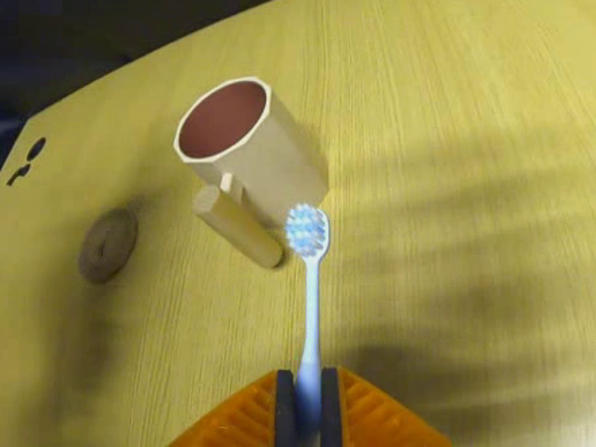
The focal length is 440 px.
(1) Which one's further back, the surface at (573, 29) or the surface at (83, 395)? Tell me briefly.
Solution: The farther one is the surface at (83, 395).
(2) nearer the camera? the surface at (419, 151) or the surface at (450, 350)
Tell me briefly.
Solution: The surface at (450, 350), by the look of it.
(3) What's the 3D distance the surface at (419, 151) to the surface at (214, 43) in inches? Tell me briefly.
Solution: About 15.7 inches apart.
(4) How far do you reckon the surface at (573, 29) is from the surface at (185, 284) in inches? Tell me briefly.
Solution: 17.1 inches or so.
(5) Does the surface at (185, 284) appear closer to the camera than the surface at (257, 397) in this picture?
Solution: No.
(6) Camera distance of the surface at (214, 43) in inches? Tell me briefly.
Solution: It's 22.3 inches away.
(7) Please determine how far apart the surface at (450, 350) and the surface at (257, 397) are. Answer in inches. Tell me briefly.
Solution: It comes to 6.2 inches.
